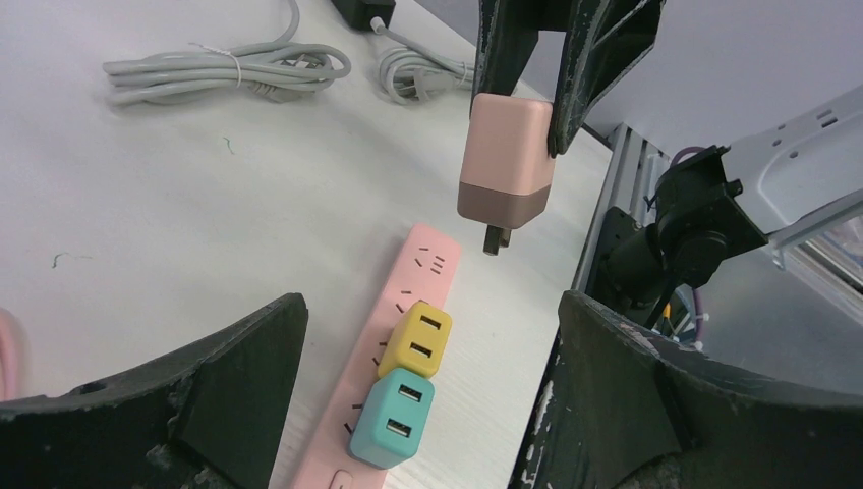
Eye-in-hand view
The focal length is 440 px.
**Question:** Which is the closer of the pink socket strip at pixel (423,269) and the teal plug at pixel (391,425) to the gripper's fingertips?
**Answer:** the teal plug

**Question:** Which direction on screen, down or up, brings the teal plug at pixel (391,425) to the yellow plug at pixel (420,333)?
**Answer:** up

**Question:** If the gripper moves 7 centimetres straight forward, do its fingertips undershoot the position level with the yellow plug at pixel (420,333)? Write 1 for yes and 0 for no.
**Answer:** 0

